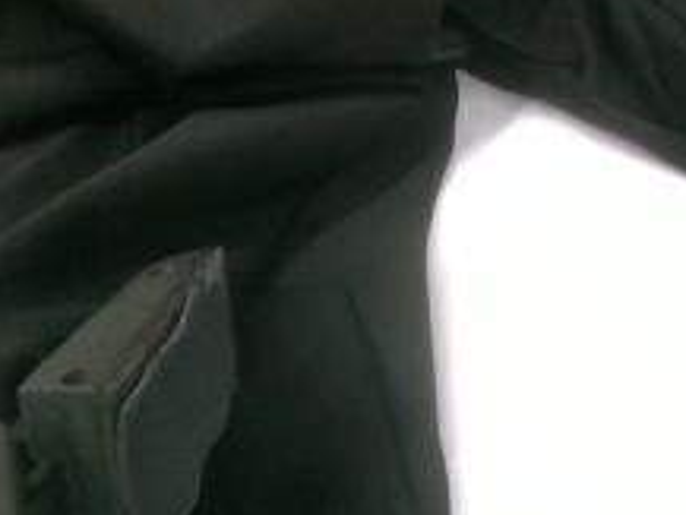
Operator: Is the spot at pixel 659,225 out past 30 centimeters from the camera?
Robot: no
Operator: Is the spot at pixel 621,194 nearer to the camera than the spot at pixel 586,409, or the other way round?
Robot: the spot at pixel 586,409
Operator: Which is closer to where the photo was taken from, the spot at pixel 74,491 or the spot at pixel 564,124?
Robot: the spot at pixel 74,491
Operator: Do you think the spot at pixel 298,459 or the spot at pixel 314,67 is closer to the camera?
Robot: the spot at pixel 298,459
